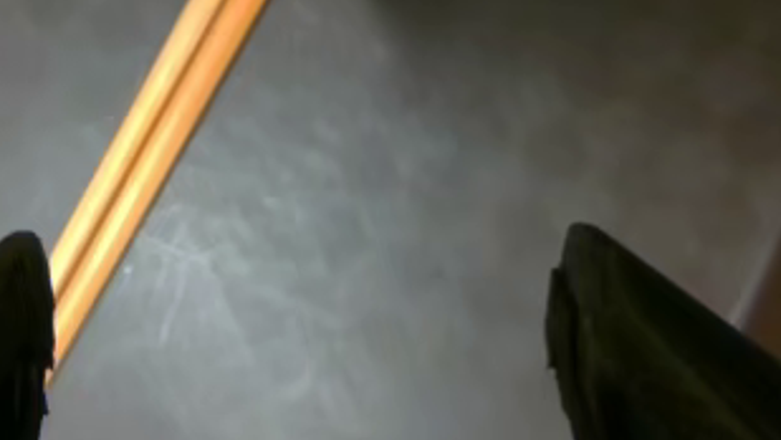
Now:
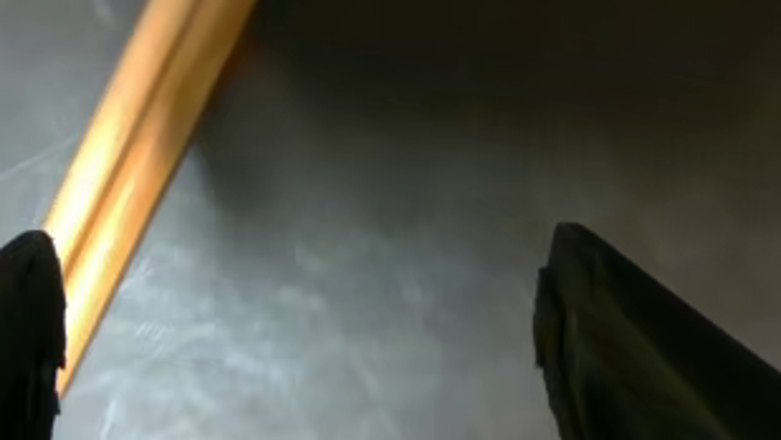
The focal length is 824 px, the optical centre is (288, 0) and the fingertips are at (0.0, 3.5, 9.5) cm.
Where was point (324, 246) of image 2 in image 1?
[340, 120]
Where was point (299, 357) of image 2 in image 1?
[316, 204]
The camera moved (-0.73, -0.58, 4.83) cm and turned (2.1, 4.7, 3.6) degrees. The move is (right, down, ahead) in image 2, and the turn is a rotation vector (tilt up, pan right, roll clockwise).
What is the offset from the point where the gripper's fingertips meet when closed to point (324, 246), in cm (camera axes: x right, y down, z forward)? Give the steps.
Match in image 1: (340, 120)
Lens distortion: small
Without the rotation = (340, 120) rotated by (-2.1, -4.7, -3.6) degrees = (281, 149)
Parallax in y = 149 - 246 = -97 px
Pixels from centre = 149 - 0 = 149 px
Depth = (focal length · move down - pixels from centre · move ahead) / parallax = (824 · (-0.58) - 149 · 4.83) / (-97) = (-477.92 - 719.67) / (-97) = -1197.59 / (-97) = 12.3 cm
Right of the camera = (x - centre x) · depth / focal length = (324 - 288) · 12.3 / 824 = 0.5 cm
Down from the camera = (y - centre y) · depth / focal length = (246 - 0) · 12.3 / 824 = 3.7 cm
Offset = (right, down, depth) - fingertips = (0.5, 3.7, 12.3) - (0.0, 3.5, 9.5) = (0.5, 0.2, 2.8) cm
Would the fingertips close on that exact spot? no
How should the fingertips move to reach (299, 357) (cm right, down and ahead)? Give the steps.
Match in image 1: (316, 204)
Lens distortion: small
Without the rotation = (316, 204) rotated by (-2.1, -4.7, -3.6) degrees = (262, 236)
Parallax in y = 236 - 357 = -121 px
Pixels from centre = 236 - 0 = 236 px
Depth = (focal length · move down - pixels from centre · move ahead) / parallax = (824 · (-0.58) - 236 · 4.83) / (-121) = (-477.92 - 1139.88) / (-121) = -1617.8 / (-121) = 13.4 cm
Right of the camera = (x - centre x) · depth / focal length = (299 - 288) · 13.4 / 824 = 0.2 cm
Down from the camera = (y - centre y) · depth / focal length = (357 - 0) · 13.4 / 824 = 5.8 cm
Offset = (right, down, depth) - fingertips = (0.2, 5.8, 13.4) - (0.0, 3.5, 9.5) = (0.2, 2.3, 3.9) cm
Would the fingertips close on that exact spot? no
